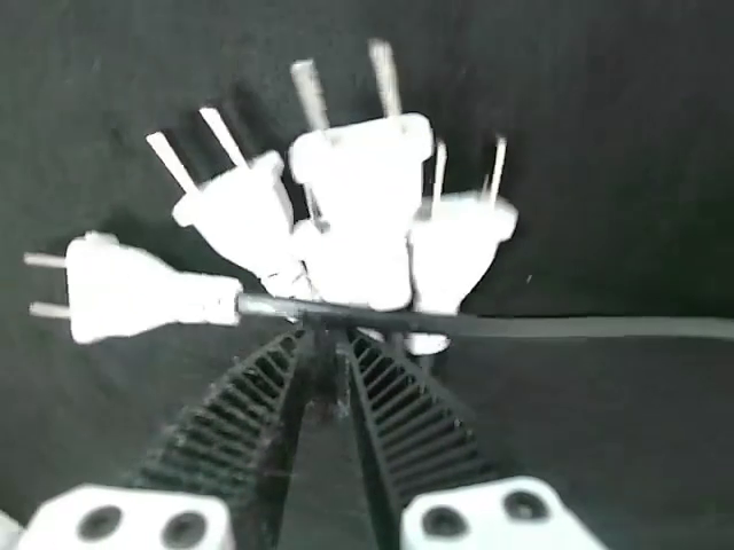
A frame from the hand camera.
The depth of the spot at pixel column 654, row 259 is 5 inches.
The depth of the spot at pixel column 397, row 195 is 4 inches.
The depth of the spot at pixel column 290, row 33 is 4 inches.
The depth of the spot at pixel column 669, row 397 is 5 inches.
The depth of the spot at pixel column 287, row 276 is 5 inches.
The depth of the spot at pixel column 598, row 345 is 5 inches.
